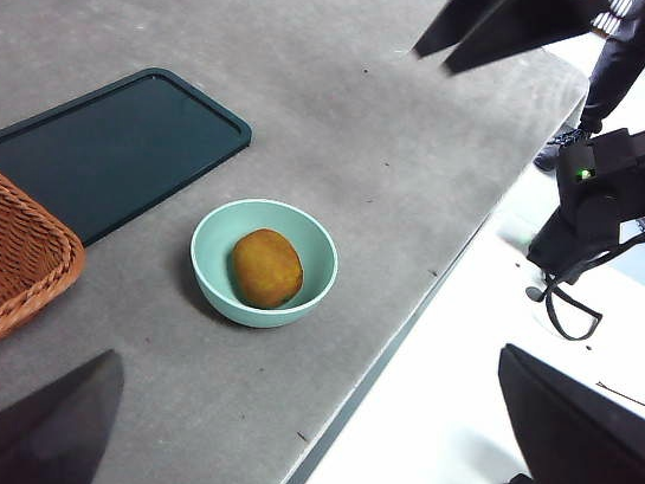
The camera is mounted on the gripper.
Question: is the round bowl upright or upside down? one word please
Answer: upright

Question: Range to the bowl at (210, 259) (metres)?
Answer: 0.462 m.

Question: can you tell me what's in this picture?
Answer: a grey tabletop holds a bowl with a brownish-orange oval object in it, next to a dark tray and part of a woven basket, with dark gripper parts at the edges.

Question: Checking: how far is the spot at (547, 406) from my camera right now (metres)?
Answer: 0.101 m.

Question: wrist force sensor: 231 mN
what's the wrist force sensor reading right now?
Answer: 231 mN

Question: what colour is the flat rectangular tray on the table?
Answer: the tray is a very dark green.

